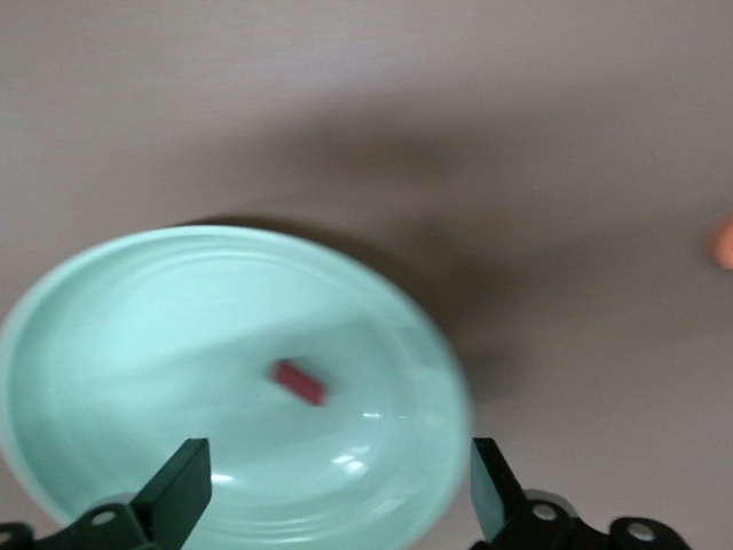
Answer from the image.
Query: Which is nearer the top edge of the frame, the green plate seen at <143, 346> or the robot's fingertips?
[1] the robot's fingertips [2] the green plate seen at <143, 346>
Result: [2]
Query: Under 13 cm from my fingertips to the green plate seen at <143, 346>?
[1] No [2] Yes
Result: [2]
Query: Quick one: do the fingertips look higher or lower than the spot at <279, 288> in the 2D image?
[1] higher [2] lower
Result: [2]
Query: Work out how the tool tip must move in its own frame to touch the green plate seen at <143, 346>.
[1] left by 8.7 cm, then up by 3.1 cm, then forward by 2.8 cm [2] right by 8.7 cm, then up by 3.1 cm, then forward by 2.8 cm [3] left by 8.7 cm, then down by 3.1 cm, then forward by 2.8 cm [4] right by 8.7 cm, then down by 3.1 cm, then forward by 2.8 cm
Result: [1]
